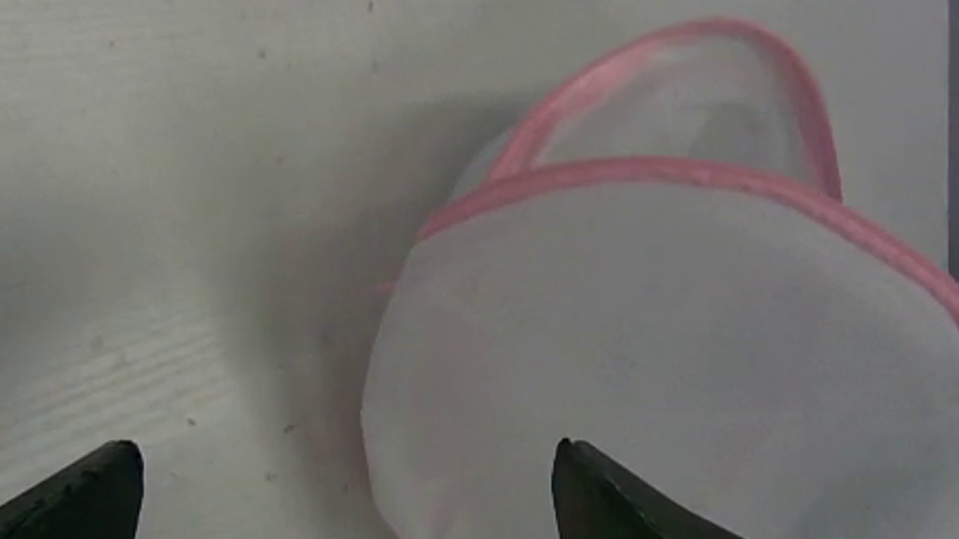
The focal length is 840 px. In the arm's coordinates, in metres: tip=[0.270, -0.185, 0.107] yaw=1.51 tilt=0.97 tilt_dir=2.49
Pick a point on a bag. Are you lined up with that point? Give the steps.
Bag: at (644, 282)
Spot straight below the gripper: (137, 377)
Offset right in the picture ≈ 0.085 m
Offset up in the picture ≈ 0.027 m
Picture right, in the arm's axes = (cos(yaw), sin(yaw)) = (cos(1.51), sin(1.51)) = (0.061, 0.998)
Picture up, in the arm's axes = (-sin(yaw), cos(yaw)) = (-0.998, 0.061)
Move = offset right · picture right + offset up · picture up = 0.085 · (0.061, 0.998) + 0.027 · (-0.998, 0.061) = (-0.022, 0.086) m
Goal = tip + move = (0.270, -0.185) + (-0.022, 0.086) = (0.248, -0.099) m
Distance to move = √((-0.022)² + 0.086²) = 0.089 m
Lined up (within 0.02 m)? 0.089 ≥ 0.02, so no
